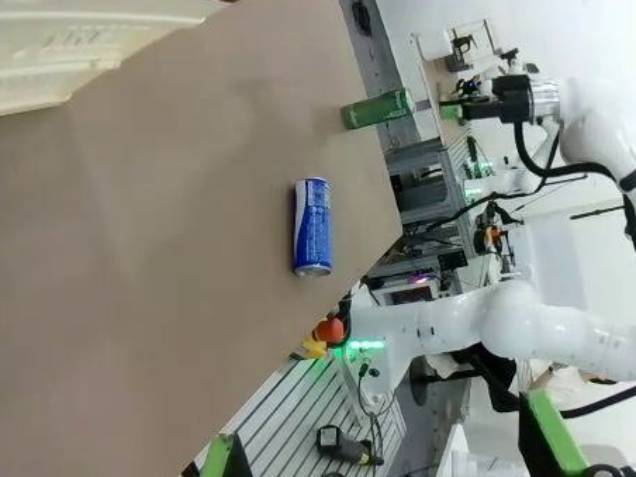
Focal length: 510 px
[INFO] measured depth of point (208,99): 0.60 meters
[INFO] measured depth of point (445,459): 1.20 meters
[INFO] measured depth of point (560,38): 3.62 meters
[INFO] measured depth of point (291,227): 0.72 meters
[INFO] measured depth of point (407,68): 4.42 meters
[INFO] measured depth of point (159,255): 0.48 meters
